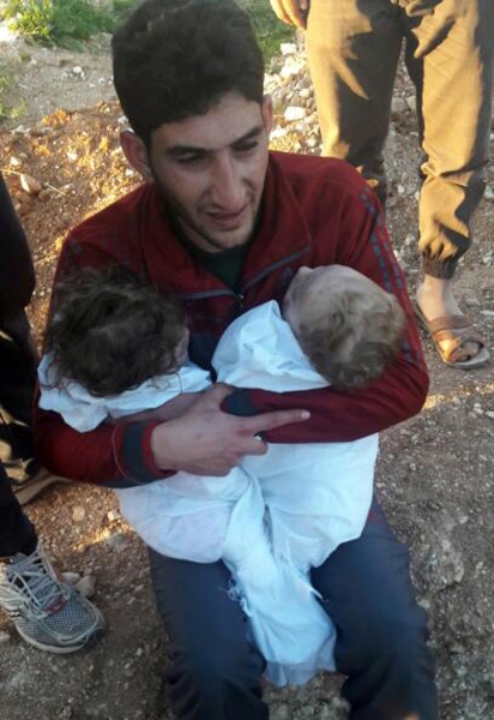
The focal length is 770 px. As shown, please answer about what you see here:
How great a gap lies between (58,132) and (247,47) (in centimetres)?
300

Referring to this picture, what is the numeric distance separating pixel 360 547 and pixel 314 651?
0.90 ft

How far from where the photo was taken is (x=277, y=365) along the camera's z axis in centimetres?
183

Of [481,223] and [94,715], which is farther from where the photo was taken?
[481,223]

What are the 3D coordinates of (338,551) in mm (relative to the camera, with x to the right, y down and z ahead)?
(233, 486, 1950)

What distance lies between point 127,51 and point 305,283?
675 mm

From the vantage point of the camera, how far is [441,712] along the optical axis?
224 centimetres

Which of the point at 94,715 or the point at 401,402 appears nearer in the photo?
the point at 401,402

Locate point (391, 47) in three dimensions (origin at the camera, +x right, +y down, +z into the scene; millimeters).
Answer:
(557, -1204, 2957)

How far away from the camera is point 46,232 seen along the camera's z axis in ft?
13.0

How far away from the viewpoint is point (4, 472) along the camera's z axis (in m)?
2.09

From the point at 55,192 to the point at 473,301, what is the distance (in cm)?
224

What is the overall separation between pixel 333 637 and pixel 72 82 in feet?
13.9

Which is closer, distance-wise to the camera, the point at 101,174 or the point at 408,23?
the point at 408,23

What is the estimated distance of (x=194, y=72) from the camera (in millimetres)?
1668

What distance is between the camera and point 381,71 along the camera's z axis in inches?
118

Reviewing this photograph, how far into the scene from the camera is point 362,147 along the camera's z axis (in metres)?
3.21

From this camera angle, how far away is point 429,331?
3299mm

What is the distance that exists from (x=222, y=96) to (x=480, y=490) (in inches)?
64.5

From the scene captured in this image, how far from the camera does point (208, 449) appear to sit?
1816 mm

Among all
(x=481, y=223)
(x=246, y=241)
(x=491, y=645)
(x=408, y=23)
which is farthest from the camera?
(x=481, y=223)

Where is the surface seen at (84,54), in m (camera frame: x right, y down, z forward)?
(-1.14, -2.15, 5.40)

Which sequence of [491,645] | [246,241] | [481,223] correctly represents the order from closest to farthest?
[246,241] < [491,645] < [481,223]
